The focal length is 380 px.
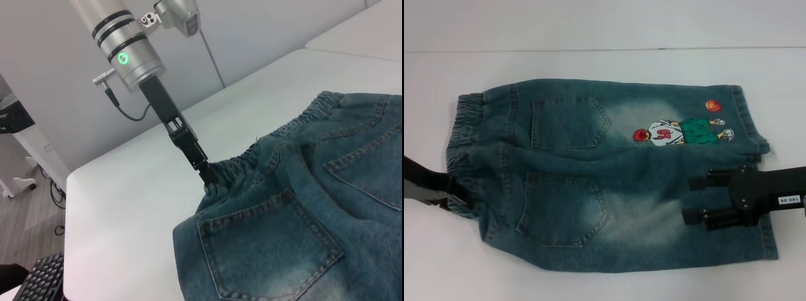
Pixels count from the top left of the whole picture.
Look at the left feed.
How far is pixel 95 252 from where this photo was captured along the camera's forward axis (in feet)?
1.634

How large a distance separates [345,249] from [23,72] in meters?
0.655

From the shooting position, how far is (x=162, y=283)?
1.288ft

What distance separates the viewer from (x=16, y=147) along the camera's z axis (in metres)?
2.815

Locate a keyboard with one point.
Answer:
[37, 279]

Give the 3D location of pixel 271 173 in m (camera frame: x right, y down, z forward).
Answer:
(0.079, 0.026, 0.448)

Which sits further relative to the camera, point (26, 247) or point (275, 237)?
point (26, 247)

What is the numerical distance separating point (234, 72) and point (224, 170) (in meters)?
0.410

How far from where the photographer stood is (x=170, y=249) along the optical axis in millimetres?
435

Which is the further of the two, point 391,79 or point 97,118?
point 97,118

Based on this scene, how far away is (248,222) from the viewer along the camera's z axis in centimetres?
39.8

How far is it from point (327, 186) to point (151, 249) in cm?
21.4

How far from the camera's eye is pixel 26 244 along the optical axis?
6.922 ft

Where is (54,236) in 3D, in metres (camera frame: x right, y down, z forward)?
(-0.807, 0.454, 2.055)

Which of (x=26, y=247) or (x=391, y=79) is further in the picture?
(x=26, y=247)

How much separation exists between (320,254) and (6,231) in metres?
2.470

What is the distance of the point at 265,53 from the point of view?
845 millimetres

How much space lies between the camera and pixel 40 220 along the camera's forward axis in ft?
7.548
